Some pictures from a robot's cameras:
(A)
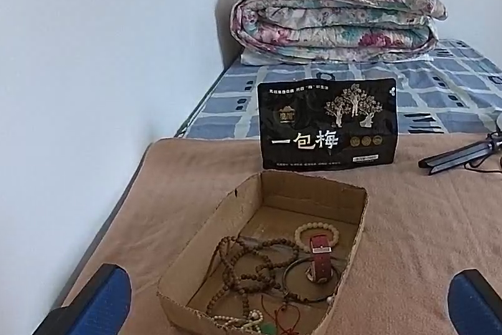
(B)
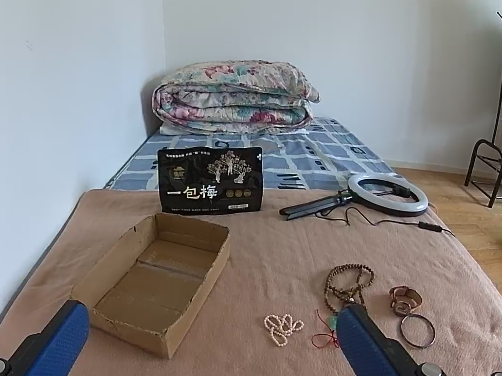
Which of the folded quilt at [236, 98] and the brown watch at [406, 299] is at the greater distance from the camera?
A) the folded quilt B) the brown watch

A)

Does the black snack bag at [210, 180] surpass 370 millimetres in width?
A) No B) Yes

A)

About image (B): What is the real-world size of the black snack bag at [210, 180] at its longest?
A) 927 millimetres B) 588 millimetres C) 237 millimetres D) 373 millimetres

C)

